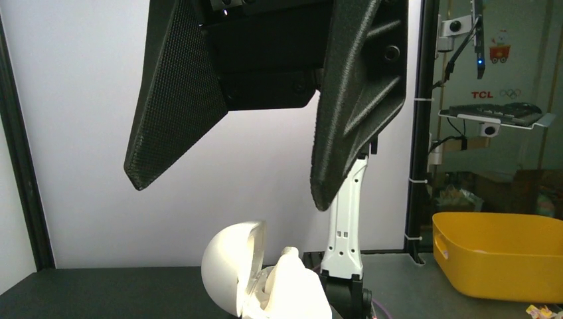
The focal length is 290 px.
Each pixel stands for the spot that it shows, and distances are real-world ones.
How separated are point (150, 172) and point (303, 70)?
0.084 m

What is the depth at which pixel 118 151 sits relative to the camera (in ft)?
2.426

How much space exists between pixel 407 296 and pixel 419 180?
0.280 m

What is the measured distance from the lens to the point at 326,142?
86 mm

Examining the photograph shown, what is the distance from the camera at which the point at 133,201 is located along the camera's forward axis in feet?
2.513

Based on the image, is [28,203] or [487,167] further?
[487,167]

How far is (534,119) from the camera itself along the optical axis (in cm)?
58.6

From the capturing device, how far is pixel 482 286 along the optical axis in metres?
0.581

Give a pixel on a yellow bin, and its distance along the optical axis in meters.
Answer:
(498,256), 0.556 meters

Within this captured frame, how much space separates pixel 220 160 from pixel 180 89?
637mm

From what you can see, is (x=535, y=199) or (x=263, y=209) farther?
(x=535, y=199)

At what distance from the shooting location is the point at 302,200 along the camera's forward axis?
2.518 ft

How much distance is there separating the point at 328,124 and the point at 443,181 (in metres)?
3.243

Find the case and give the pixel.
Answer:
(236,276)

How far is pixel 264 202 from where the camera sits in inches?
30.20

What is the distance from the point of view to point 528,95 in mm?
2389

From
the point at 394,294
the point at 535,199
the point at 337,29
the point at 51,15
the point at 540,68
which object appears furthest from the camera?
the point at 535,199

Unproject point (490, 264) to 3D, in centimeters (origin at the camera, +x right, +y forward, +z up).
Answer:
(40.8, 56.4, -20.3)

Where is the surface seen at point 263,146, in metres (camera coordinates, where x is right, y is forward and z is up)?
(-0.053, 0.739, 0.039)
